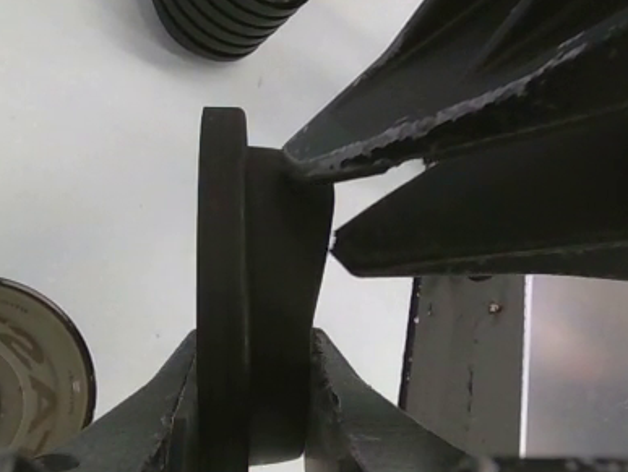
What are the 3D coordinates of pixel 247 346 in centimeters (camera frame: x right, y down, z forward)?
(-1.1, 1.9, 10.6)

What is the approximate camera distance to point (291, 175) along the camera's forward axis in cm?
12.1

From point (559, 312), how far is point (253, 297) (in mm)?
530

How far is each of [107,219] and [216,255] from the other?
0.277 meters

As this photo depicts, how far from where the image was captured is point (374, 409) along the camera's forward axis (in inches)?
3.70

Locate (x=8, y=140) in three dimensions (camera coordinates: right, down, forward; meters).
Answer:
(-0.170, -0.053, 0.343)

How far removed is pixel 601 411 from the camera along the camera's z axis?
0.584 m

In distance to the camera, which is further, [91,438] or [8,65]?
[8,65]

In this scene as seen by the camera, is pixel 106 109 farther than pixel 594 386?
No

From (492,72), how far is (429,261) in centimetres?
3.7

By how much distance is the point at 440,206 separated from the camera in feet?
0.413

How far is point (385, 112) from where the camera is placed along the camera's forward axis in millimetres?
112

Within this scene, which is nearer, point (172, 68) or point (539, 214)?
point (539, 214)

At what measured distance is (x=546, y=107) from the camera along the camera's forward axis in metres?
0.096

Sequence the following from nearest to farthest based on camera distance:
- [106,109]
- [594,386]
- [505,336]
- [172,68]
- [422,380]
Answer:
[106,109]
[172,68]
[422,380]
[505,336]
[594,386]

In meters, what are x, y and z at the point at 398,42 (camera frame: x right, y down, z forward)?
(0.016, -0.037, 0.125)

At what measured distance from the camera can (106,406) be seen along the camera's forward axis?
0.331 meters

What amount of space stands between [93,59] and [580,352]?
481 mm

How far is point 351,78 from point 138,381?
0.301 metres

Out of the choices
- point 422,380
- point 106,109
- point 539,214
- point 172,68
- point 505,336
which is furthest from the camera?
point 505,336

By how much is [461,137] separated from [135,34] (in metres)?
0.358

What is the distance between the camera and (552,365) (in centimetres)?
56.1

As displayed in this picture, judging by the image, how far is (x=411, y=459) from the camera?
0.074m
